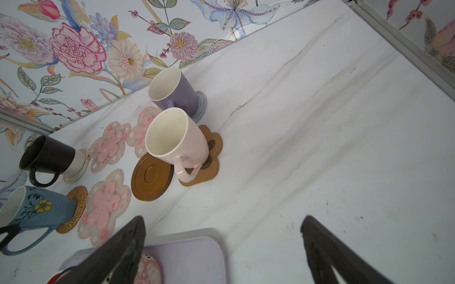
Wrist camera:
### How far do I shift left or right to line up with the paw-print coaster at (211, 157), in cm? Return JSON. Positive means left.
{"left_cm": 1.6}

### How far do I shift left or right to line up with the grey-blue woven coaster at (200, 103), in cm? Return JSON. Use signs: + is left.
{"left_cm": 4.7}

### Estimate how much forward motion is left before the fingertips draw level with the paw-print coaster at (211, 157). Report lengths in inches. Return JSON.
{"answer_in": 8.0}

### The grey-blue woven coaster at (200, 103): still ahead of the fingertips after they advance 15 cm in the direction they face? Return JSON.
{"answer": true}

